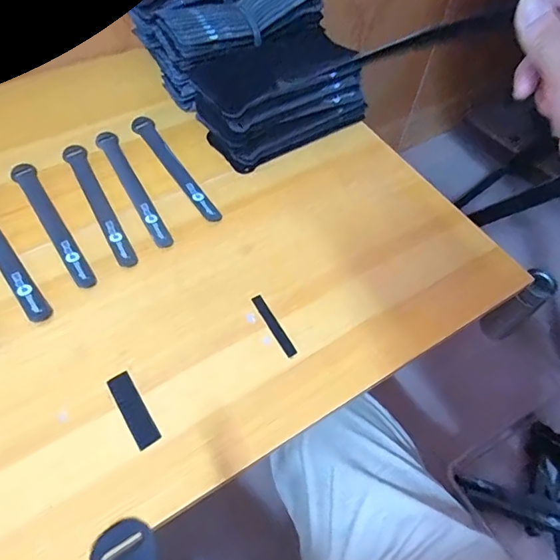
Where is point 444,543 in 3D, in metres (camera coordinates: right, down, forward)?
(0.147, 0.235, 0.397)

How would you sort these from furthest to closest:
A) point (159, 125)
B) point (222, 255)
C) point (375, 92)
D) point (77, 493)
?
point (375, 92)
point (159, 125)
point (222, 255)
point (77, 493)

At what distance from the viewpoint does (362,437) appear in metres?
0.478

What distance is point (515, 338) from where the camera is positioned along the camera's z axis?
1.101 m

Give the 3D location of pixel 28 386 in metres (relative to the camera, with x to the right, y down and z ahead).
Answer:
(-0.212, 0.090, 0.375)

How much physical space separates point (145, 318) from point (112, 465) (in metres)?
0.135

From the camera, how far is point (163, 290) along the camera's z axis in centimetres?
44.5

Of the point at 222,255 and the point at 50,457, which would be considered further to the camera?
the point at 222,255

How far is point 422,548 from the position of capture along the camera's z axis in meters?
0.397

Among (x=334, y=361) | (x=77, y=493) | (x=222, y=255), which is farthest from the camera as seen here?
(x=222, y=255)

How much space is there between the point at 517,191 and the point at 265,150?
2.789 feet

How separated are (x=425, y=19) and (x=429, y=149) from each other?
0.369 meters

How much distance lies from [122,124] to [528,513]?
0.894m

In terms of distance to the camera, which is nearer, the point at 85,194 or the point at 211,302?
the point at 211,302

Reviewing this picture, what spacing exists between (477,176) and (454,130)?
0.503 ft

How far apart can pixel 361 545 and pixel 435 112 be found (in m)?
1.118

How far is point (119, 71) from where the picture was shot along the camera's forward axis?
2.018 ft

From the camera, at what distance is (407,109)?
4.204 feet

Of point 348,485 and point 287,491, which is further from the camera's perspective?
point 287,491

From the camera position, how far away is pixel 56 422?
1.171 feet

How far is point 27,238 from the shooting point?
18.41 inches

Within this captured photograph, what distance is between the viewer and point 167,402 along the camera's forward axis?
1.260 feet

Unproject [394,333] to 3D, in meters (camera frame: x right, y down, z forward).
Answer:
(0.111, 0.052, 0.430)
